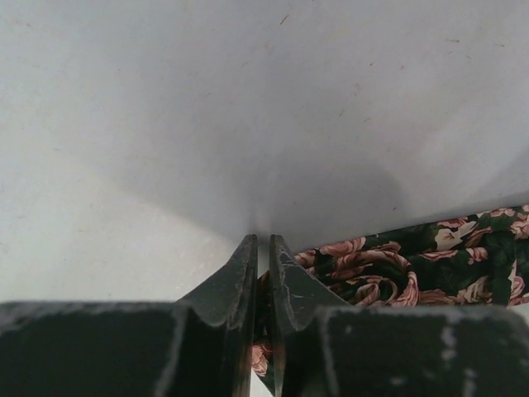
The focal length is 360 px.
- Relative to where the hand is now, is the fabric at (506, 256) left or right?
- Going by the photo, right.
